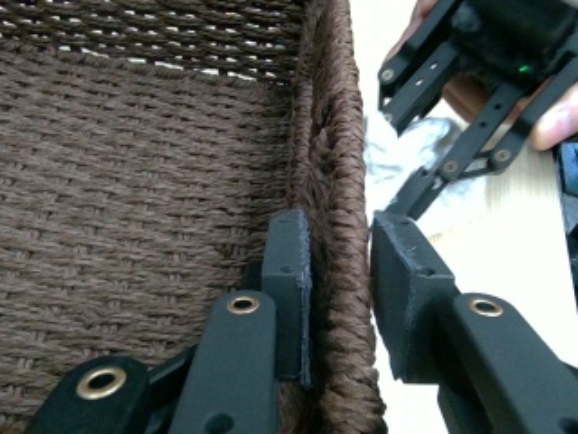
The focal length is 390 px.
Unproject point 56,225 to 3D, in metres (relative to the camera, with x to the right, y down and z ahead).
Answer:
(-0.127, 0.005, 0.219)

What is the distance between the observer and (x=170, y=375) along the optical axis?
0.212 feet

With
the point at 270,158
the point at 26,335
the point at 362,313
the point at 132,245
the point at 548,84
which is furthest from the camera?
the point at 270,158

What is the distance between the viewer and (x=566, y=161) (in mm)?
1293

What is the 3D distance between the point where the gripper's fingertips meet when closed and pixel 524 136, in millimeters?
111

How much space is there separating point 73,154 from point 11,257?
0.07 meters

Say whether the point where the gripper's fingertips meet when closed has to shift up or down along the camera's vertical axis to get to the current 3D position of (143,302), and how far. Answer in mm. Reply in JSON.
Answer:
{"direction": "down", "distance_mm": 35}

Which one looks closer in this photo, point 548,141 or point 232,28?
point 548,141

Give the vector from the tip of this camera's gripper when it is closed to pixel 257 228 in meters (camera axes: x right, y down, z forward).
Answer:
(-0.032, -0.001, 0.113)

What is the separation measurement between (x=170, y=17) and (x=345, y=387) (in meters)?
0.27

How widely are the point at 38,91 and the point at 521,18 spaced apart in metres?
0.28

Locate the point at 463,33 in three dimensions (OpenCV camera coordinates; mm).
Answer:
(81, -85, 177)

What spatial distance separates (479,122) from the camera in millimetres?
173

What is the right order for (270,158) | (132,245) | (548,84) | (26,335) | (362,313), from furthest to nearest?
(270,158)
(132,245)
(26,335)
(548,84)
(362,313)

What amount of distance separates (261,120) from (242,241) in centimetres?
9.5

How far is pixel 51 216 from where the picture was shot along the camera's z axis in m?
0.22

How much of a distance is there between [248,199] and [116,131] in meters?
0.10

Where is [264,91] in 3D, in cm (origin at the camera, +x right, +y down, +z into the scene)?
(-1.7, -9.1, 28.6)

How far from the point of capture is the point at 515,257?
24.3 centimetres

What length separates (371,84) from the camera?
0.33 meters

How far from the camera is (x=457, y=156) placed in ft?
0.58

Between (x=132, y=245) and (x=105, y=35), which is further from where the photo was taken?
(x=105, y=35)

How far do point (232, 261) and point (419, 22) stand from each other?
0.16 m

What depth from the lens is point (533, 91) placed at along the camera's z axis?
0.17 m

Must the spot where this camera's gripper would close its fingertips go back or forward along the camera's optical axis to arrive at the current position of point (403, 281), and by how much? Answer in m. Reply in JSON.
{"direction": "back", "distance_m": 0.035}

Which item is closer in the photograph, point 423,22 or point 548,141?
point 548,141

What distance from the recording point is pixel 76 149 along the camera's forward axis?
0.807 ft
